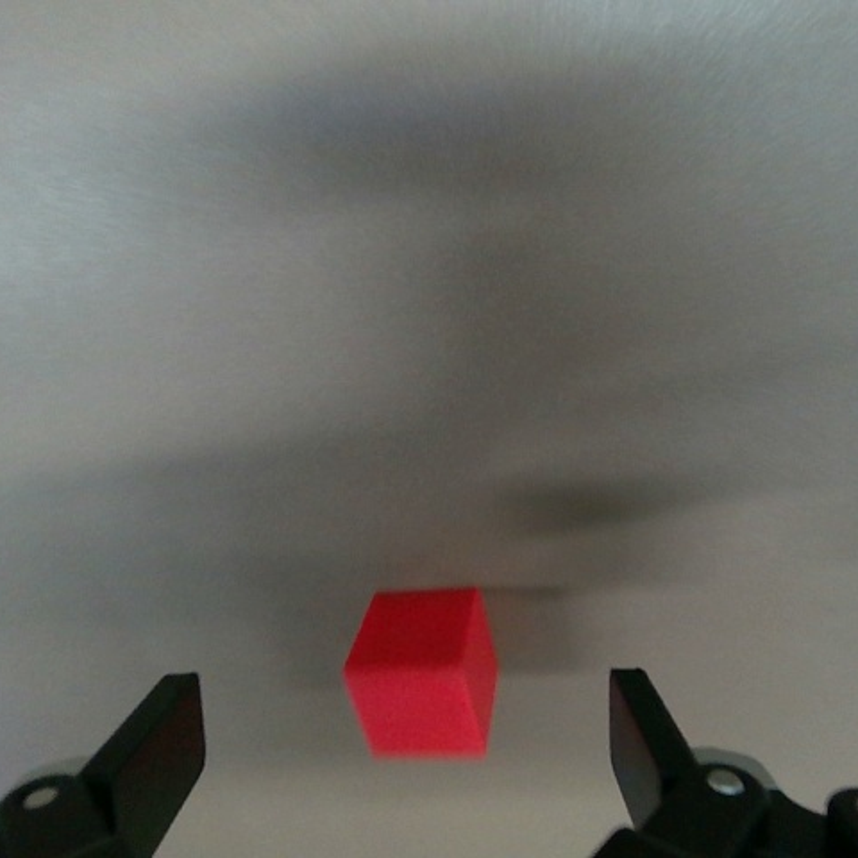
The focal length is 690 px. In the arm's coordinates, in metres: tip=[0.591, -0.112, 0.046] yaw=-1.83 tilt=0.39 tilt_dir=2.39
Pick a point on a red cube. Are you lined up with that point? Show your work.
Red cube: at (422, 656)
Going straight down, the gripper lands at: (449, 549)
Gap right in the picture: about -0.003 m
Gap up in the picture: about -0.017 m
Picture right, in the arm's axes = (cos(yaw), sin(yaw)) = (cos(-1.83), sin(-1.83)) = (-0.256, -0.967)
Picture up, in the arm's axes = (-sin(yaw), cos(yaw)) = (0.967, -0.256)
Move = gap right * picture right + gap up * picture up = -0.003 * (-0.256, -0.967) + (-0.017) * (0.967, -0.256) = (-0.016, 0.007) m
New position = tip + move = (0.591, -0.112) + (-0.016, 0.007) = (0.575, -0.105) m
Length of the move = sqrt((-0.016)^2 + 0.007^2) = 0.017 m
Lined up (within 0.02 m)? 0.017 < 0.02, so yes
